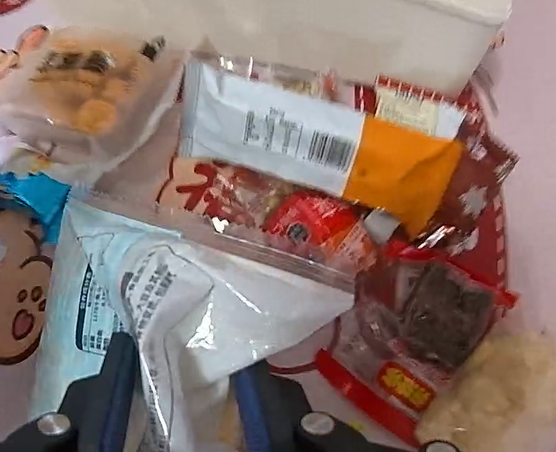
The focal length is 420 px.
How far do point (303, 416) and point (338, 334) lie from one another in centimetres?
11.2

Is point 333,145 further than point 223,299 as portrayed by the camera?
Yes

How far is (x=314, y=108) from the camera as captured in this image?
17.8 centimetres

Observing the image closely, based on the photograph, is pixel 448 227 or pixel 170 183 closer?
pixel 448 227

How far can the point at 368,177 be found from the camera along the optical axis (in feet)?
0.59

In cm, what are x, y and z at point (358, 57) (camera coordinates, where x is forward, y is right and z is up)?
(23.7, 5.2, 10.0)

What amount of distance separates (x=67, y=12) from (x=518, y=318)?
1.121 feet

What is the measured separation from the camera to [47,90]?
203 mm

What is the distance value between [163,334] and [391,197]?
4.79 inches

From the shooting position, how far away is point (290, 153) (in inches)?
7.21

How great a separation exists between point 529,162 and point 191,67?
22.0cm

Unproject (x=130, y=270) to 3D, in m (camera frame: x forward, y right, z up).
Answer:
(0.114, -0.042, -0.013)

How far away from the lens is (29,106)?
20.1 cm

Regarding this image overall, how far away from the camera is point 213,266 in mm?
115

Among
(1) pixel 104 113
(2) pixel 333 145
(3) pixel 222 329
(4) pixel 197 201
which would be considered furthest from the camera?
(4) pixel 197 201

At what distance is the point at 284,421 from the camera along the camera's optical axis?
8.2cm

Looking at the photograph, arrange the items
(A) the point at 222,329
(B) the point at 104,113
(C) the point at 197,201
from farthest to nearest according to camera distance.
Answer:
(C) the point at 197,201 → (B) the point at 104,113 → (A) the point at 222,329

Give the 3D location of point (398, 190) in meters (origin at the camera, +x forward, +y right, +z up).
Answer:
(0.181, 0.054, 0.016)

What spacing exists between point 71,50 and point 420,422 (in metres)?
0.27

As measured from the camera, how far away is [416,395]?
0.17 m

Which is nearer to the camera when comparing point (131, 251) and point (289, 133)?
point (131, 251)

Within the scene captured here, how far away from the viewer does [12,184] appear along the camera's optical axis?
194 millimetres

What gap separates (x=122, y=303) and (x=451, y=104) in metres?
0.22
